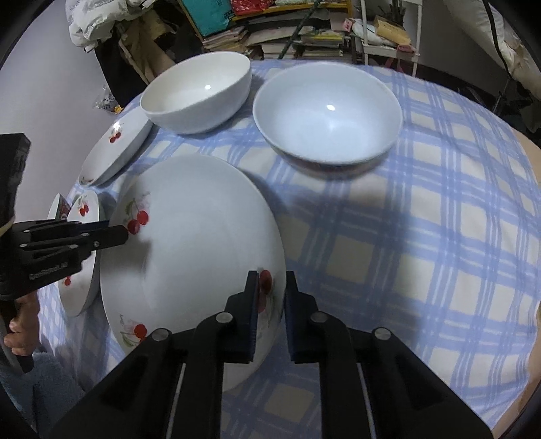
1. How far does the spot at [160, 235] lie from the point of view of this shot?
Approximately 17.2 centimetres.
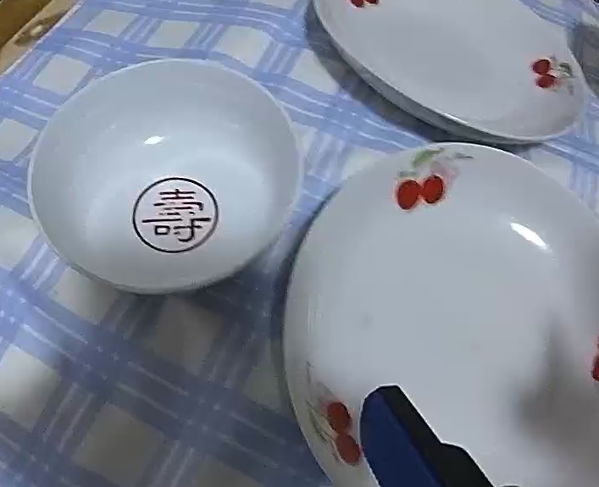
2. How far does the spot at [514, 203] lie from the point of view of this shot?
Approximately 26.1 centimetres.
